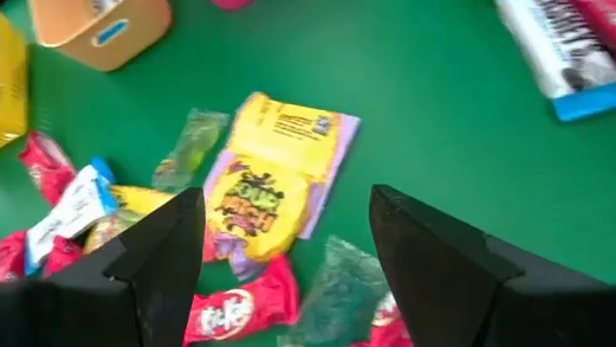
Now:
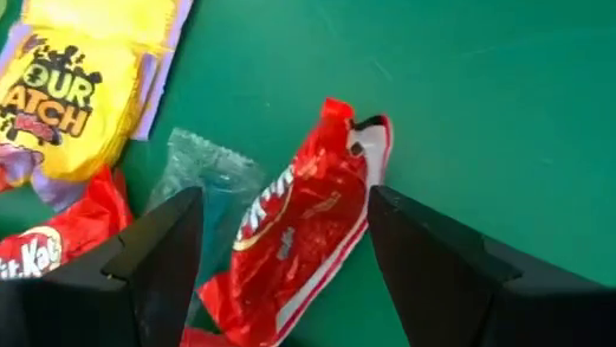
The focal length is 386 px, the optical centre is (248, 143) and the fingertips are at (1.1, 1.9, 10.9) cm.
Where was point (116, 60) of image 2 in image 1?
[294, 185]
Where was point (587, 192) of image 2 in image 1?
out of view
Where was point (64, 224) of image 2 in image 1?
[253, 290]
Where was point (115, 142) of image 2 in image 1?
[288, 239]
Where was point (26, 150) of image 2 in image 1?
[236, 238]
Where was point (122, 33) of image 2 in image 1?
[298, 167]
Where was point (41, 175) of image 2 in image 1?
[241, 255]
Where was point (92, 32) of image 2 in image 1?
[279, 164]
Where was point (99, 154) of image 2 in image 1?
[278, 246]
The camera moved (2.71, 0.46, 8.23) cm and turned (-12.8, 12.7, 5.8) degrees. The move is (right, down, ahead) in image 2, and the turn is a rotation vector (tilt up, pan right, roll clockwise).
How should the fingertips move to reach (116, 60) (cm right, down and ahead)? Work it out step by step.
Match in image 1: (294, 185)
Lens distortion: small
With the camera's turn undone = (294, 185) rotated by (12.8, -12.7, -5.8) degrees = (207, 98)
Parallax in x = 207 − 116 = 91 px
Pixels from centre = 207 − 248 = -41 px
Depth = (focal length × move right − pixels from centre × move ahead) / parallax = (386 × 2.71 − (-41) × 8.23) / 91 = (1046.06 − (-337.43)) / 91 = 1383.49 / 91 = 15.2 cm
Right of the camera = (x − centre x) × depth / focal length = (116 − 248) × 15.2 / 386 = -5.2 cm
Down from the camera = (y − centre y) × depth / focal length = (60 − 143) × 15.2 / 386 = -3.3 cm
Offset = (right, down, depth) − fingertips = (-5.2, -3.3, 15.2) − (1.1, 1.9, 10.9) = (-6.3, -5.2, 4.3) cm
Between the fingers? no
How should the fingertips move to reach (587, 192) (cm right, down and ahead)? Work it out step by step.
Match in image 1: out of view, so can't triangulate
Depth ≈ 12.0 cm
Right of the camera ≈ 10.7 cm
Down from the camera ≈ 1.5 cm
Offset = (right, down, depth) − fingertips = (10.7, 1.5, 12.0) − (1.1, 1.9, 10.9) = (9.6, -0.4, 1.1) cm
Between the fingers? no
